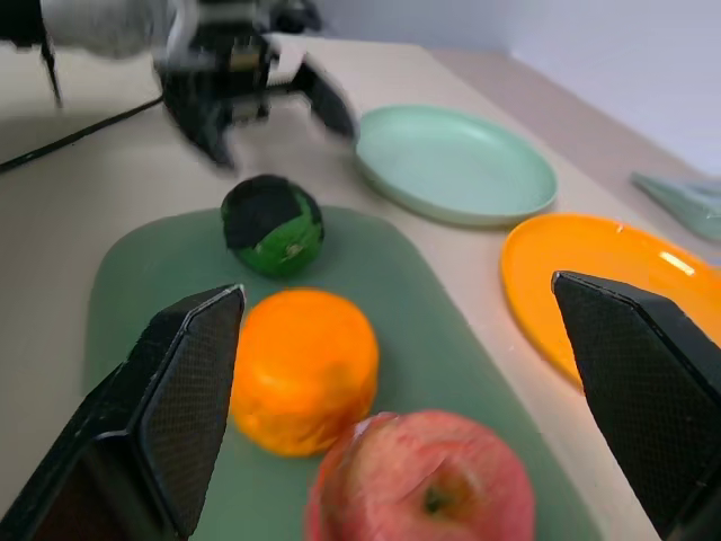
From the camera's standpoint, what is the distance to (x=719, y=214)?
41.7 cm

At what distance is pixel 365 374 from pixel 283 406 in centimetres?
3.8

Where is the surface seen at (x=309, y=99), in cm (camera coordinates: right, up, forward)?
(-3.4, 12.6, 32.9)

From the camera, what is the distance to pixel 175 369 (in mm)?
67

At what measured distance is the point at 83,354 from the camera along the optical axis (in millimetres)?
225

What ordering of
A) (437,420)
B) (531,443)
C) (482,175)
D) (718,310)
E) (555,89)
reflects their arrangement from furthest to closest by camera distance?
(555,89), (482,175), (718,310), (531,443), (437,420)

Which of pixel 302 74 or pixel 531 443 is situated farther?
pixel 302 74

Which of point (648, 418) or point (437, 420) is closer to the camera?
point (648, 418)

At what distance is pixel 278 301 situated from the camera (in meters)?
0.201

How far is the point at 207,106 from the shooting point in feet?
0.919

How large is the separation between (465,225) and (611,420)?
295 millimetres

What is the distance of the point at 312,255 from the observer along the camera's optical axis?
27.2 centimetres

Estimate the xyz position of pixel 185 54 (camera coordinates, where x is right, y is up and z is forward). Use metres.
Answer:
(-0.104, 0.133, 0.271)

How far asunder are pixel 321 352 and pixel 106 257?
17.3 cm

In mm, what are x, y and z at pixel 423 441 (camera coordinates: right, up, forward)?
(23, -59, 152)

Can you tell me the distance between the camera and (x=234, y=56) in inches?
11.10

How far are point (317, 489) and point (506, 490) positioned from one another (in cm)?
6.3

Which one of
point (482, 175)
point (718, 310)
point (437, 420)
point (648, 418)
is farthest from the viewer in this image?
point (482, 175)

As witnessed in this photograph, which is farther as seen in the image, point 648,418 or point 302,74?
point 302,74

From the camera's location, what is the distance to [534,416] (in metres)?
0.241

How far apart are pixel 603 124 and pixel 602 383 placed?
2.055 ft

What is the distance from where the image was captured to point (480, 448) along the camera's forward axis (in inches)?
6.05

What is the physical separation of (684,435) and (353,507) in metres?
0.100
